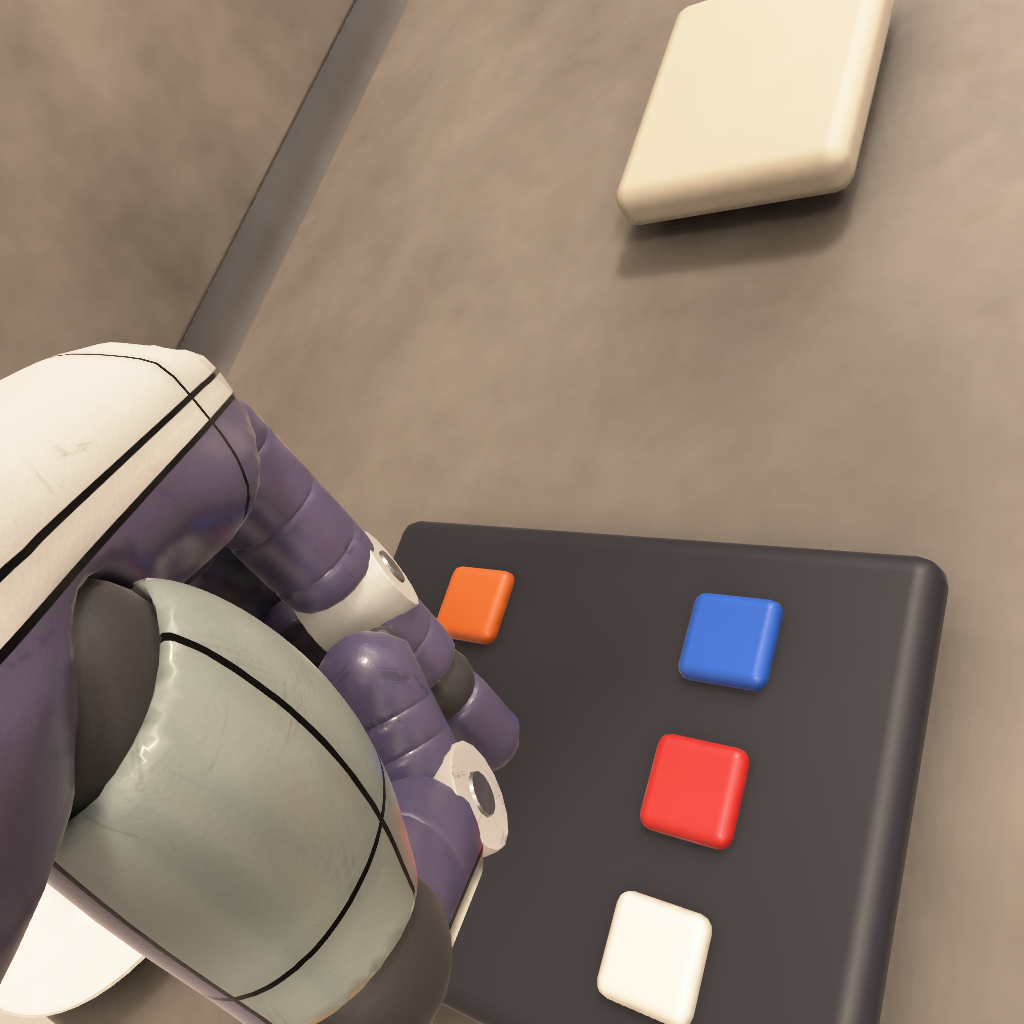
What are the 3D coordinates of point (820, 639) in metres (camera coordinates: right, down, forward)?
(0.088, 0.036, 0.259)

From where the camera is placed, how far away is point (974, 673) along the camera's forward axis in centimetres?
25.9

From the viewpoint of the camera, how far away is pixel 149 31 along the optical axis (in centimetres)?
60.9

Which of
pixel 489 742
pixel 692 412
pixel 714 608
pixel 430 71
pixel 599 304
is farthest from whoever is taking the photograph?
pixel 430 71

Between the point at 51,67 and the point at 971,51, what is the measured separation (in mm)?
514

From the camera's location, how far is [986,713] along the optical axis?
0.829ft

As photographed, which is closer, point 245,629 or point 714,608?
point 245,629

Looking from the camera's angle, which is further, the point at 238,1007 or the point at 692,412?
the point at 692,412

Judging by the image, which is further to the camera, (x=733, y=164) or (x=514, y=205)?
(x=514, y=205)

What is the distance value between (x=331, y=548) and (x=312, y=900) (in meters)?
0.064

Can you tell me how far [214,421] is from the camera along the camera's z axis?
0.113m

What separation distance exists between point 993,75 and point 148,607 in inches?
15.33

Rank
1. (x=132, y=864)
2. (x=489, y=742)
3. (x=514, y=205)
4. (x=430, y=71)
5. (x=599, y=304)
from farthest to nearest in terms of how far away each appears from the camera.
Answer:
(x=430, y=71) → (x=514, y=205) → (x=599, y=304) → (x=489, y=742) → (x=132, y=864)

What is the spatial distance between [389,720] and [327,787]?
45 mm

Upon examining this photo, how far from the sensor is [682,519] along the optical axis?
33.6 centimetres

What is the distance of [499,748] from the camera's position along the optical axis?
0.165 meters

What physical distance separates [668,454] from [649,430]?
0.016 m

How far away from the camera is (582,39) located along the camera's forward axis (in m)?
0.522

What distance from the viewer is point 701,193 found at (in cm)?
37.0

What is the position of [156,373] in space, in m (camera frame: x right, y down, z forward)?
(-0.043, -0.017, 0.110)

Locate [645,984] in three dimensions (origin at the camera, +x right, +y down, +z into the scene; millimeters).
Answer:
(35, 123, 238)

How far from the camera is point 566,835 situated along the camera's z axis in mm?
274
